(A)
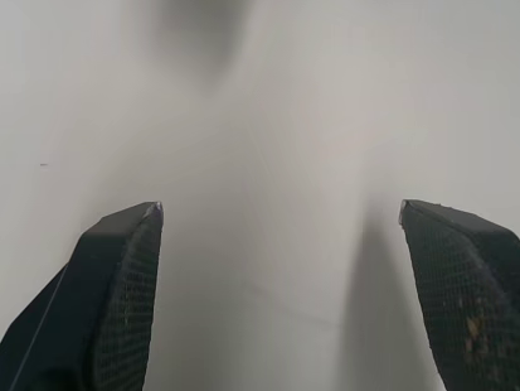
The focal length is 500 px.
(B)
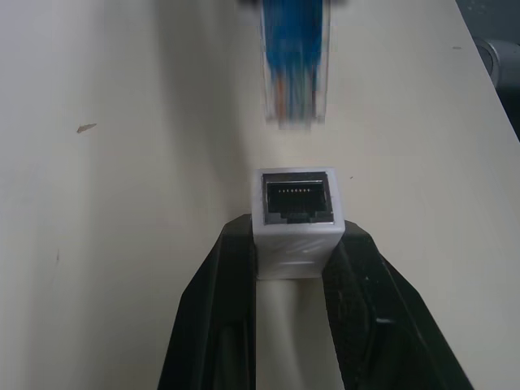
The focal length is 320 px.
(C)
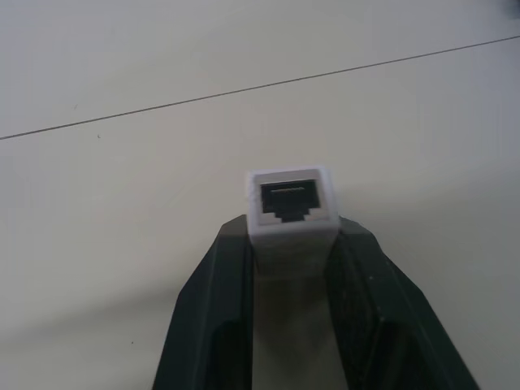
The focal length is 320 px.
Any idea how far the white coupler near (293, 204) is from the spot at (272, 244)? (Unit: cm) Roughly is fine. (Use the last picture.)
1 centimeter.
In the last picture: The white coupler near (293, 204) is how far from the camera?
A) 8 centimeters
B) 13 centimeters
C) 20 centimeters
A
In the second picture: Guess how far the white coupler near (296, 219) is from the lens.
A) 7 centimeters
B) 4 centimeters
A
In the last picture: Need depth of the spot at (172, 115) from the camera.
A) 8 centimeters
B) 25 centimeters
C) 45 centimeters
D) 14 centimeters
D
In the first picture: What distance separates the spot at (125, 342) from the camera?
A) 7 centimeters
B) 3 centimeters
A
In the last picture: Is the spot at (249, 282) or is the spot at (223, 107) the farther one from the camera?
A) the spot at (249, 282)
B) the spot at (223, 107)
B
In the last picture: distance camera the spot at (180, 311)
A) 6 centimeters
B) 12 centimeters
A
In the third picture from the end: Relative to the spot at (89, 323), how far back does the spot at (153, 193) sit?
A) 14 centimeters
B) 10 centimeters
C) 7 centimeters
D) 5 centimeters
D
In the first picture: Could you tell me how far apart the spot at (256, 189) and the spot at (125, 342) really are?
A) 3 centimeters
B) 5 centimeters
B
